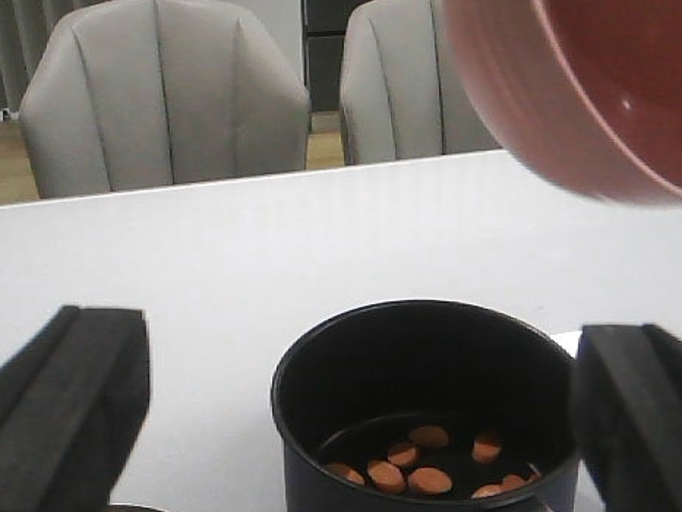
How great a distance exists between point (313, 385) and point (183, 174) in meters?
0.990

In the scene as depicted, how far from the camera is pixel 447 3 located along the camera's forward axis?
0.715ft

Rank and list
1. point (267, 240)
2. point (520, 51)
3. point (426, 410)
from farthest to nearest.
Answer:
point (267, 240)
point (426, 410)
point (520, 51)

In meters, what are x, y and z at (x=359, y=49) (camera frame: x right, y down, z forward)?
(0.034, -0.384, 1.304)

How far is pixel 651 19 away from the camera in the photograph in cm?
26.6

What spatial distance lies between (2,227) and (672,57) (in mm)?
712

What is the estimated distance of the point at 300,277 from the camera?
2.214 ft

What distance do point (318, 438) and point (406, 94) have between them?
3.366 ft

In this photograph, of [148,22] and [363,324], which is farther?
[148,22]

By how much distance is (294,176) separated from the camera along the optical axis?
0.904 meters

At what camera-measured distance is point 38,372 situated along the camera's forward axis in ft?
0.295

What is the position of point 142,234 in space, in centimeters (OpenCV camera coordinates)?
(-20.7, -2.3, 76.2)

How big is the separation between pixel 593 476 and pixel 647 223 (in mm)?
732

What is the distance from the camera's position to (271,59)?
4.195 ft

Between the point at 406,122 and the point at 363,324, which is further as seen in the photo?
the point at 406,122

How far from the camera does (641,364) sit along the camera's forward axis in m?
0.093

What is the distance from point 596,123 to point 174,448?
371mm

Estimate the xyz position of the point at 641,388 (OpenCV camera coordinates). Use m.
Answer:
(0.037, 0.016, 0.090)

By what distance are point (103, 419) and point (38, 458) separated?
0.50 inches

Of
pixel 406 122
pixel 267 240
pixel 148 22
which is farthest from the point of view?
pixel 406 122

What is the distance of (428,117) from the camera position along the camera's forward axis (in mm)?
1411

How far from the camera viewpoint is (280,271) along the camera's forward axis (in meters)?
0.687

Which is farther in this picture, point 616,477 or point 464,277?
point 464,277
